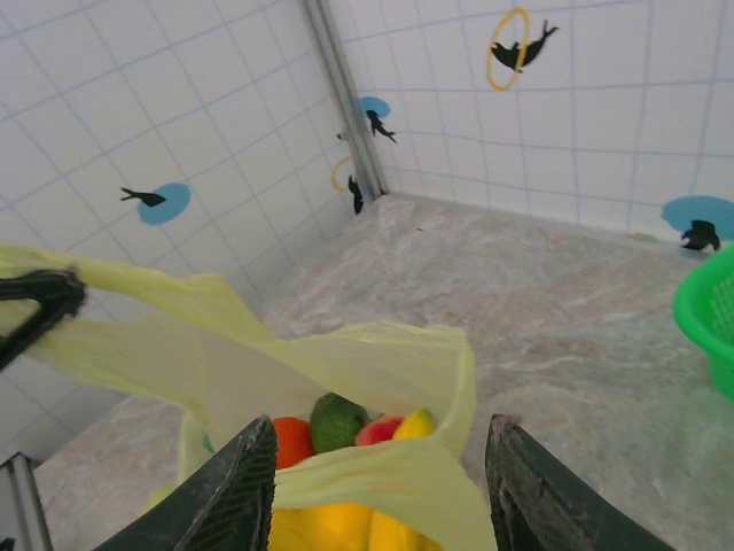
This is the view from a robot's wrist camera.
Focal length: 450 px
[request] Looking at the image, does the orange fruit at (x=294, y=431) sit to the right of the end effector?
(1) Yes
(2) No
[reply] (2)
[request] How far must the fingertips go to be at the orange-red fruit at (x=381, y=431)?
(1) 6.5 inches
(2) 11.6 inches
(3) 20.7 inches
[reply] (2)
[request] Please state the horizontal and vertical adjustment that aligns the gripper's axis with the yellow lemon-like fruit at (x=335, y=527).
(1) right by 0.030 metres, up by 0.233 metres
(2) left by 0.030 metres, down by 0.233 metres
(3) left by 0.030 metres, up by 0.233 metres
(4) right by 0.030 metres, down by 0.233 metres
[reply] (2)
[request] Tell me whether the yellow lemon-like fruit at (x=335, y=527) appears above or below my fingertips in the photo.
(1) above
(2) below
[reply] (2)
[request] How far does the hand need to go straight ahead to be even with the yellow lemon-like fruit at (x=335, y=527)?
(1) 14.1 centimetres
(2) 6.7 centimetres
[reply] (1)
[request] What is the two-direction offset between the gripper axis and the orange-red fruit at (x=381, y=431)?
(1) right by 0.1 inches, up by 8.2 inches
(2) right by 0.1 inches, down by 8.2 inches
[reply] (2)
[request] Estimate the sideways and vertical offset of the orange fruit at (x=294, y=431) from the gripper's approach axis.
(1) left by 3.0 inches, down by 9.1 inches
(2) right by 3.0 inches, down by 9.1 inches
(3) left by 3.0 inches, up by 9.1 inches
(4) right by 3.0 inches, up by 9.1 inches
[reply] (1)
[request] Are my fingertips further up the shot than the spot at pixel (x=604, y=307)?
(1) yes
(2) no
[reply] (2)
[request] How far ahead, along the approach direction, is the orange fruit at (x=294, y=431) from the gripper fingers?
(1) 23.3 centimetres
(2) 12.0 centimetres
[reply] (1)
